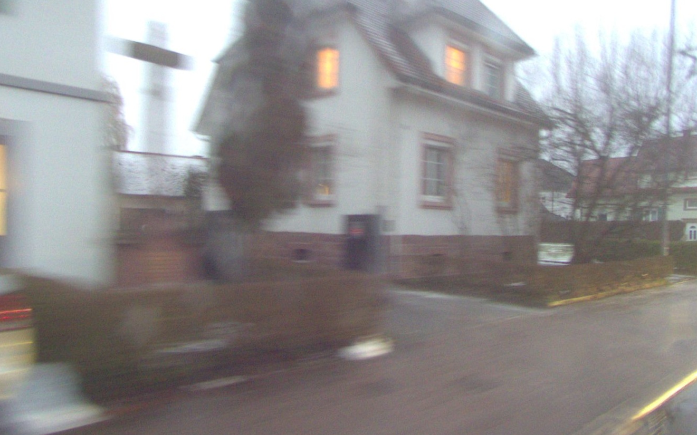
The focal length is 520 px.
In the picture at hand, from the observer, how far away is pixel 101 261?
785 centimetres

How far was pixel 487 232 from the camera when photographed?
50.9 ft

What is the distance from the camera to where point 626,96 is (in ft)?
42.7

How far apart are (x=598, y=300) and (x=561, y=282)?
34.3 inches

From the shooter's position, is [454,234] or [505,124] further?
[505,124]

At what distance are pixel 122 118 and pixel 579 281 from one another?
8.84 metres

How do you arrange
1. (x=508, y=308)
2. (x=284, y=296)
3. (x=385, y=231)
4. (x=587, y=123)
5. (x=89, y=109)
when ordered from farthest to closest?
(x=587, y=123) > (x=385, y=231) > (x=508, y=308) > (x=89, y=109) > (x=284, y=296)

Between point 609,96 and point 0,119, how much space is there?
12708mm

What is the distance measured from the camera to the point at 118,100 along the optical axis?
795cm

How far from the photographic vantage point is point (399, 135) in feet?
41.1

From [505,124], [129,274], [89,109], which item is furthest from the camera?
[505,124]

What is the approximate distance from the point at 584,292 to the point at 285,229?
316 inches

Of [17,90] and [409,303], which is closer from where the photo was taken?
[17,90]

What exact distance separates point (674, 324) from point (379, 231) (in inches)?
242

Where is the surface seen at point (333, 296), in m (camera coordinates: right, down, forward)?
(-0.16, 0.82, 5.63)

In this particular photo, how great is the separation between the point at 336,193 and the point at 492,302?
5.49 metres

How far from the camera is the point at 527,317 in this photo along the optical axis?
8.31m

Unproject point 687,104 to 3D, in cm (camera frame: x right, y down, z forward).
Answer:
(732, -235, 1198)

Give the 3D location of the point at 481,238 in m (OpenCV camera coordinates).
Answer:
(3.77, 0.59, 15.21)

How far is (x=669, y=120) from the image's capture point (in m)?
14.2

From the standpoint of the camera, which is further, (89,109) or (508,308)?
(508,308)

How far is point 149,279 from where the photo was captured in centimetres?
692

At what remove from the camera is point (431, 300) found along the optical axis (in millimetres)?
9624
